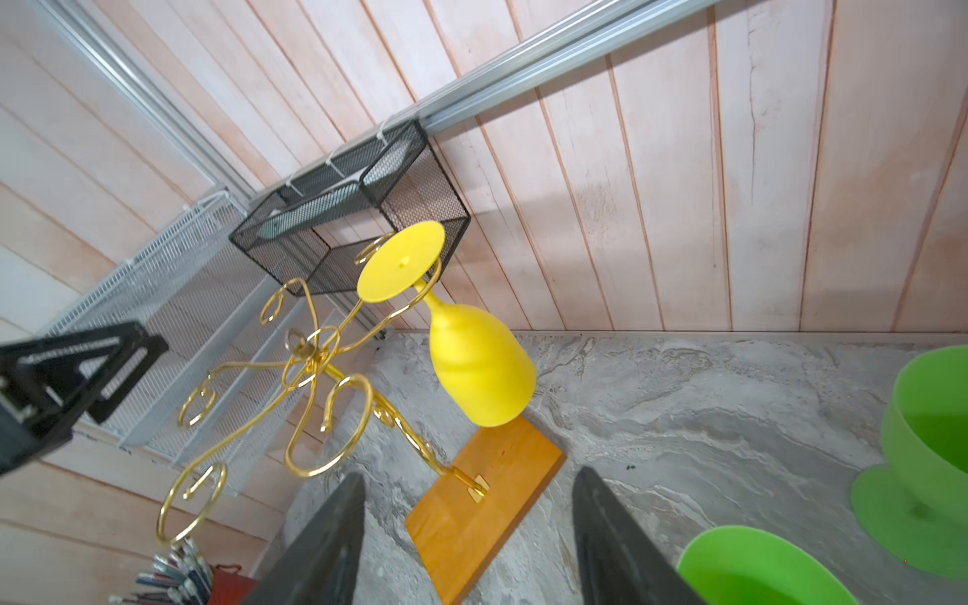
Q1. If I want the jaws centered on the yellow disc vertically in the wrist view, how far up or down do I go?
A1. Up 0.6 centimetres

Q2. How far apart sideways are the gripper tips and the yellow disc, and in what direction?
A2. Left 4.2 centimetres

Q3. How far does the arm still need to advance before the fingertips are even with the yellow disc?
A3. ~16.6 centimetres

